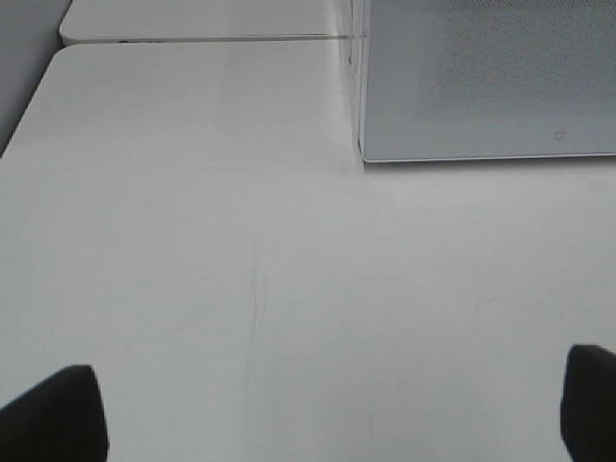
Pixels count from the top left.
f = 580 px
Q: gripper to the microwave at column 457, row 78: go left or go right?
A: Right, that's it.
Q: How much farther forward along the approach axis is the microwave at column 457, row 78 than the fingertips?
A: Approx. 0.410m.
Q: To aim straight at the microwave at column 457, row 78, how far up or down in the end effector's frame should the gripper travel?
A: The microwave at column 457, row 78 is 0.038m up.
